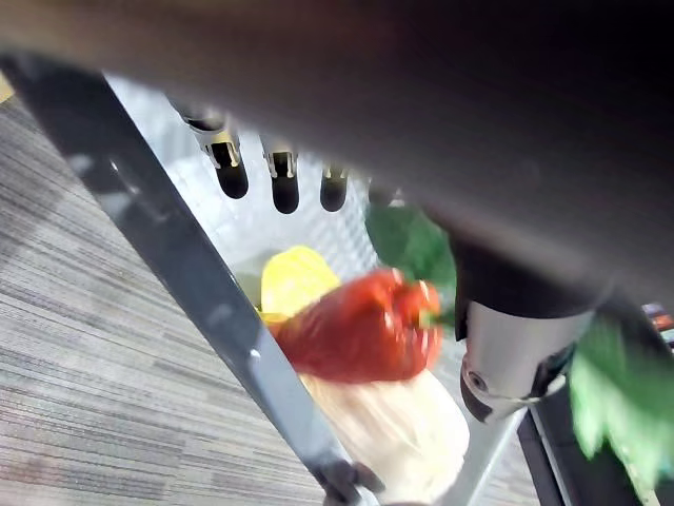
Point x=35, y=376 vs point x=97, y=286, which is nearer the lens?
point x=35, y=376
I want the one farther from the camera, point x=150, y=212 or point x=146, y=351.
point x=146, y=351
What's the straight distance from point x=165, y=432 over to point x=97, y=286? In centimetres, please. A rough figure will do.
32
How far does point x=165, y=432 lie from the point of view of this shot? In centimetres, please. A rough figure will do.
62
Taking depth into account, what's the distance between point x=35, y=376 and point x=501, y=306? In centimetres, please. A rough figure will do.
72
In three-dimensional space, how far apart are point x=150, y=212 and point x=146, y=351? In centimetres, please. A rough figure will do.
70
How far away does point x=22, y=365 sit from the point where this was shot? In centimetres, please. A rough figure will do.
51
Let me know the depth of point x=501, y=306. In centimetres, please. A rough figure will do.
9
